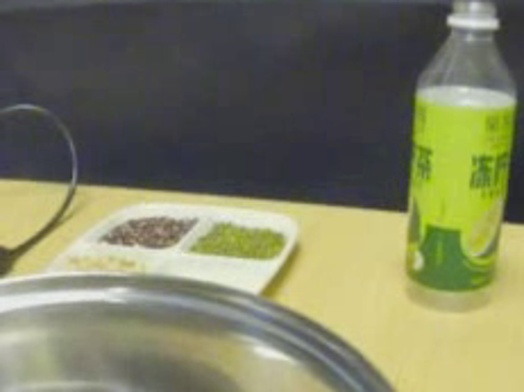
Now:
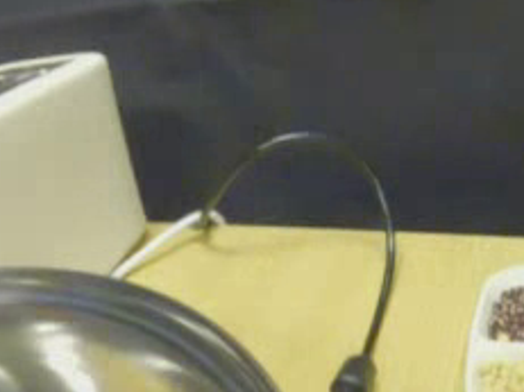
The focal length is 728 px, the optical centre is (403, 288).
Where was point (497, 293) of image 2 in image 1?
[124, 220]
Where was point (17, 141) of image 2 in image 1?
out of view
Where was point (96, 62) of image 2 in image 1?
out of view
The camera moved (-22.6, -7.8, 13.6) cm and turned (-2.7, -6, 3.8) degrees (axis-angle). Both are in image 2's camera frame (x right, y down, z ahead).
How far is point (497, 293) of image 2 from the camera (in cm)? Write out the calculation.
Same point in image 1: (124, 220)
Lens distortion: too large to triangulate
Depth by eye ≈ 42.8 cm
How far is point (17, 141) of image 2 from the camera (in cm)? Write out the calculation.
Same point in image 1: out of view, so can't triangulate
Depth by eye ≈ 34.9 cm
